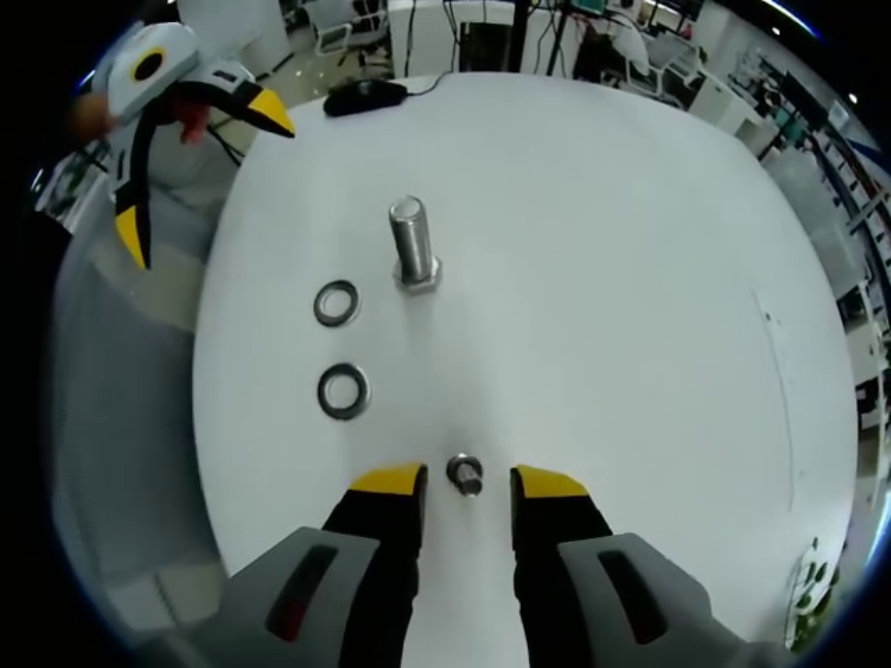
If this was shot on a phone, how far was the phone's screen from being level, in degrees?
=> 19
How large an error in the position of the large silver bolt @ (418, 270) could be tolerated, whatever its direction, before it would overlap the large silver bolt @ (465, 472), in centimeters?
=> 10.3
